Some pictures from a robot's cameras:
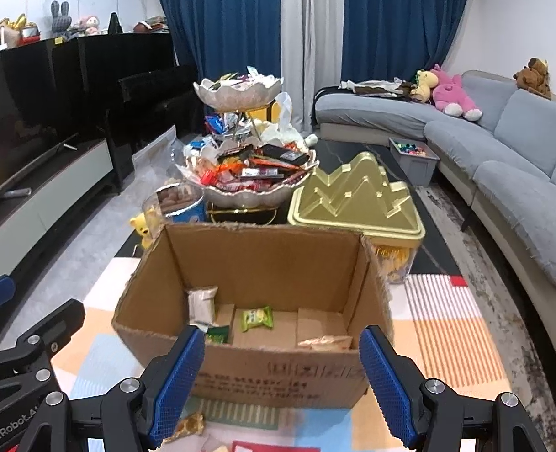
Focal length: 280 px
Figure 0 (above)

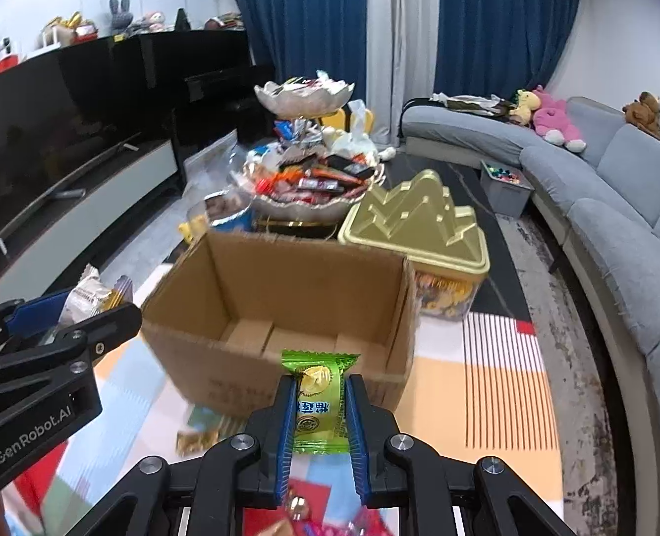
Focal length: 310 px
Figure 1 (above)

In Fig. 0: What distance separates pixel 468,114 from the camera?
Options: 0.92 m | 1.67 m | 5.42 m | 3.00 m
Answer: 1.67 m
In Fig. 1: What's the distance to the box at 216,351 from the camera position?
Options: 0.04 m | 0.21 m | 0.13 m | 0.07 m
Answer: 0.21 m
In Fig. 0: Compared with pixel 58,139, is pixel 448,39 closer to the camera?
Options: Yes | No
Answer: No
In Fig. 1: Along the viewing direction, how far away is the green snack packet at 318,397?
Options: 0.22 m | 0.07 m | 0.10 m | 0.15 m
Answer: 0.10 m
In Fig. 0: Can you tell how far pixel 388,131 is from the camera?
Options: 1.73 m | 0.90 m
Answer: 1.73 m
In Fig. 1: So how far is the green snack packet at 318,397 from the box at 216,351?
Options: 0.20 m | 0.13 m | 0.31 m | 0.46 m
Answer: 0.13 m
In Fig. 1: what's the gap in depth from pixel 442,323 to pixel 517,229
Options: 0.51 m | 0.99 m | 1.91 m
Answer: 0.99 m
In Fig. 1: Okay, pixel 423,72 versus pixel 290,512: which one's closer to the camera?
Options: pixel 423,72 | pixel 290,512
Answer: pixel 290,512
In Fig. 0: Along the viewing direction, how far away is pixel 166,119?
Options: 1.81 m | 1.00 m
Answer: 1.81 m
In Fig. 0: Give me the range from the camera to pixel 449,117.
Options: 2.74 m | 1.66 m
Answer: 1.66 m
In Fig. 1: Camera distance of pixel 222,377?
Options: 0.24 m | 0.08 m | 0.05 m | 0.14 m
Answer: 0.24 m
